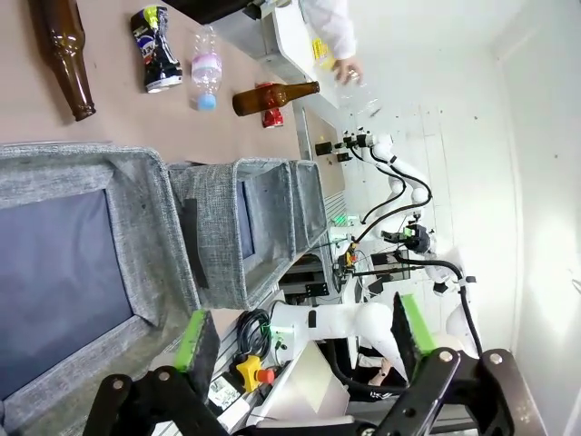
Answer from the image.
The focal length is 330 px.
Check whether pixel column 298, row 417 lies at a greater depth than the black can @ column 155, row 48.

yes

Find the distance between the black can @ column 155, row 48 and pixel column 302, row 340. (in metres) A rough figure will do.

0.90 metres

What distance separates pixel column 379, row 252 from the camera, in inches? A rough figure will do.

107 inches

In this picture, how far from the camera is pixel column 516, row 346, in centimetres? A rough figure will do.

311 centimetres

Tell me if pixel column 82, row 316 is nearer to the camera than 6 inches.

no

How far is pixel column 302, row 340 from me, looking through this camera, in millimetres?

1002 millimetres

